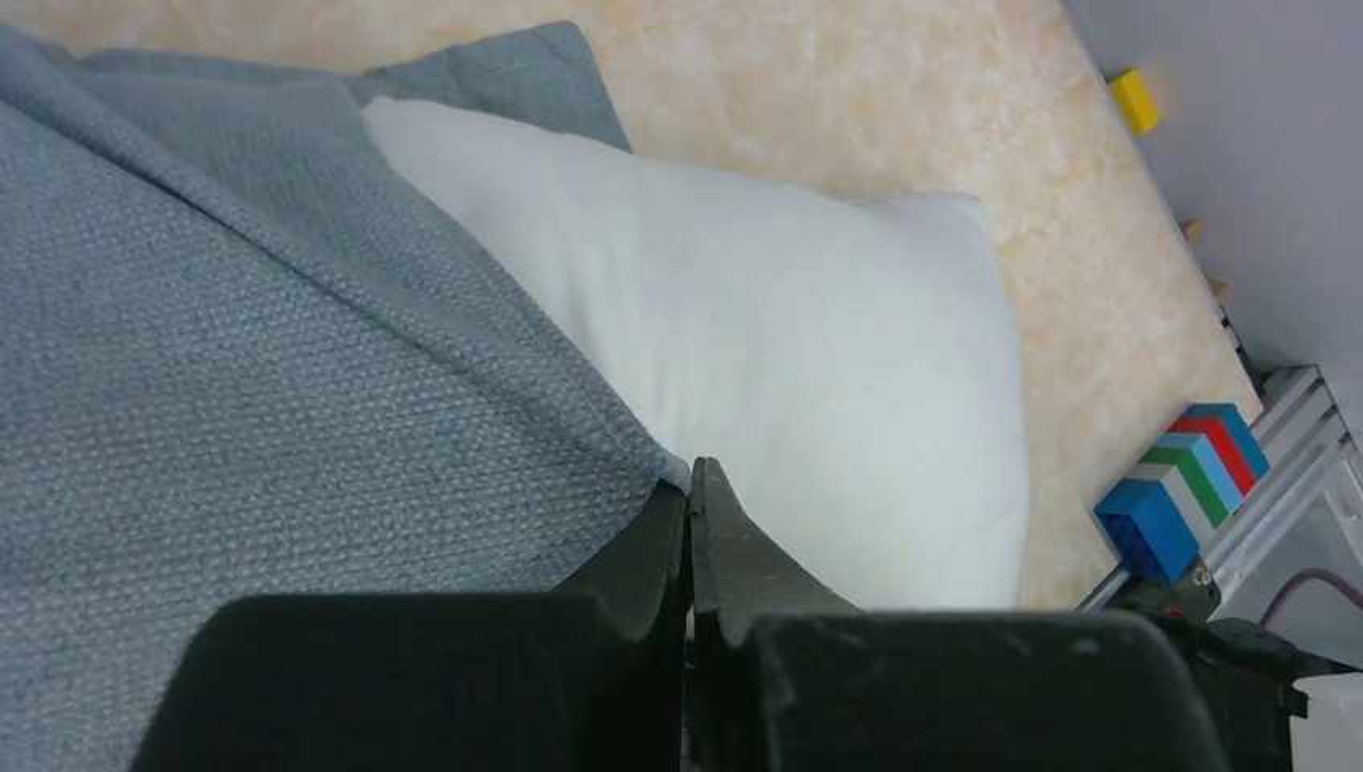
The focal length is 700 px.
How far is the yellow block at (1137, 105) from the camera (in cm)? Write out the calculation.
Real size ≈ 5.2 cm
Edges: (1122, 75), (1149, 129)
Apparent size = √((1149 - 1122)² + (129 - 75)²) = 60 px
Distance from the camera = focal length × real size / apparent size = 700 × 5.2 / 60 = 60.7 cm
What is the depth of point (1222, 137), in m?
0.56
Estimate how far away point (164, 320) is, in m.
0.19
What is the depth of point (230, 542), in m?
0.17
